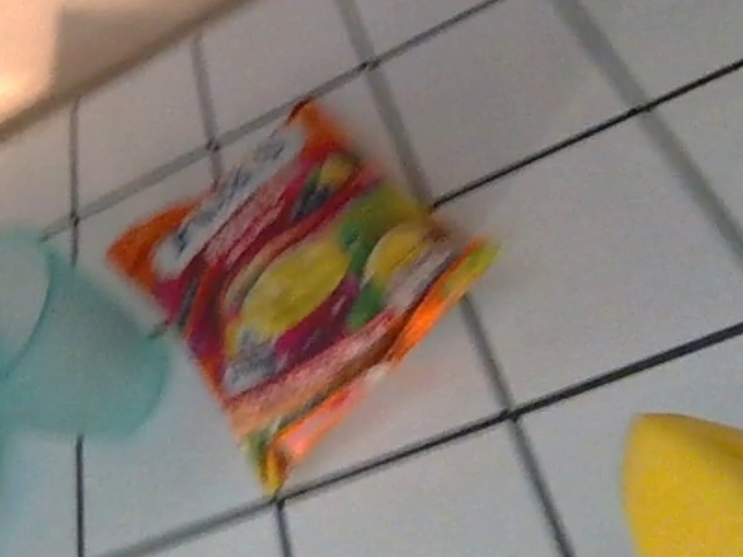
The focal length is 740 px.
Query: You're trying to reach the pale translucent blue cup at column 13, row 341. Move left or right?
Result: left
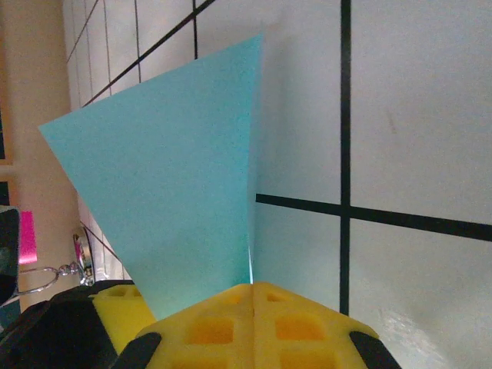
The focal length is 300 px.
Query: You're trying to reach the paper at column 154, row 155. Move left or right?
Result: left
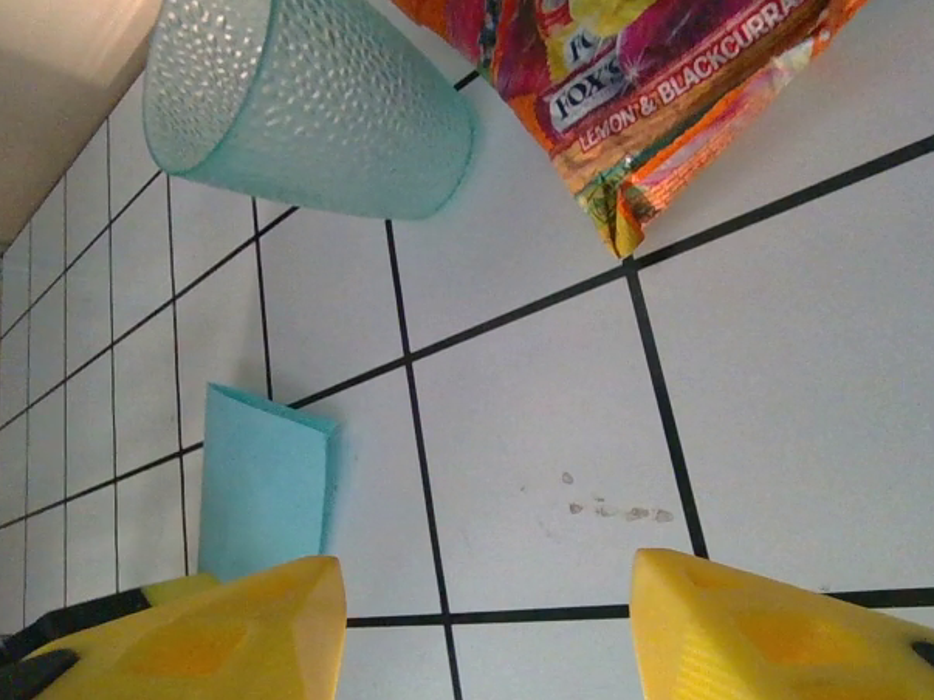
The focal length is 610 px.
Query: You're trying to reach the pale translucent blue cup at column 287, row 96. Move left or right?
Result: left
